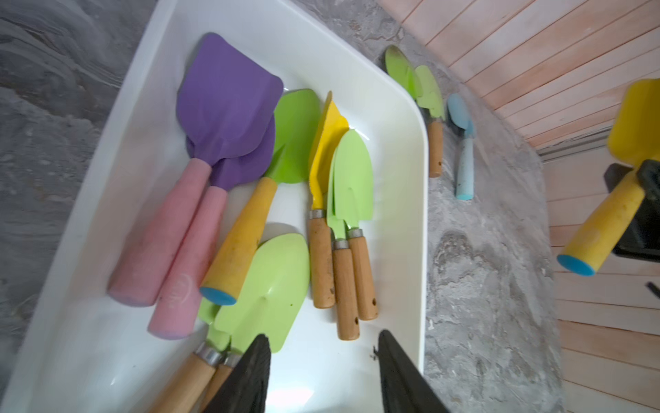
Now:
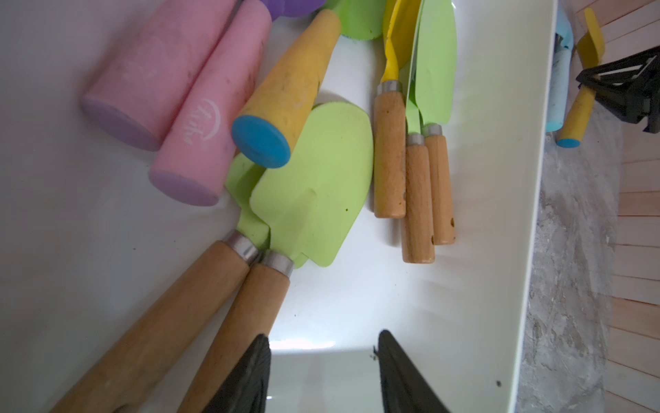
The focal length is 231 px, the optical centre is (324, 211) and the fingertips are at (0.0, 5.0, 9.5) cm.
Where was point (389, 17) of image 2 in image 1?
[311, 167]
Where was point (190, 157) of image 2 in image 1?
[173, 317]
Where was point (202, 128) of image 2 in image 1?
[180, 295]
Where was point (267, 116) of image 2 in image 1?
[219, 286]
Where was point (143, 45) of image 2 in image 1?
[144, 251]
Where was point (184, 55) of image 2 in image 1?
[168, 247]
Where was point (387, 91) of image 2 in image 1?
[315, 217]
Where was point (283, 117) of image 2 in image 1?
[229, 282]
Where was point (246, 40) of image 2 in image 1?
[209, 221]
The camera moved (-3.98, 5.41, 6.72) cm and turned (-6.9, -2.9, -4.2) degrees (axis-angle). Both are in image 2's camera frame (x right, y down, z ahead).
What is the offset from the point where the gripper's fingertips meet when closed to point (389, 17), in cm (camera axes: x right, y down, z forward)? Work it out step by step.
In image 1: (311, 167)
Lens distortion: small
Without the rotation = (311, 167) rotated by (6.9, 2.9, 4.2) degrees = (327, 137)
Parallax in y = 137 - 17 = 120 px
Pixels from centre = 137 - 211 = -74 px
Depth = (focal length * move down - pixels from centre * move ahead) / parallax = (231 * 5.41 - (-74) * 6.72) / 120 = (1249.71 - (-497.28)) / 120 = 1746.99 / 120 = 14.6 cm
Right of the camera: about 4.2 cm
Down from the camera: about -11.4 cm
From the fingertips = (right, down, depth) - fingertips = (4.2, -11.4, 14.6) - (0.0, 5.0, 9.5) = (4.2, -16.4, 5.1) cm
Would closing now pinch that exact spot? no
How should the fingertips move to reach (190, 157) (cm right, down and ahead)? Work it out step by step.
In image 1: (173, 317)
Lens distortion: small, but non-square pixels can throw off triangulation
Estimated depth: about 8.4 cm
Right of the camera: about -4.8 cm
Down from the camera: about -1.8 cm
From the fingertips = (right, down, depth) - fingertips = (-4.8, -1.8, 8.4) - (0.0, 5.0, 9.5) = (-4.8, -6.8, -1.1) cm
Would closing now pinch that exact spot? no
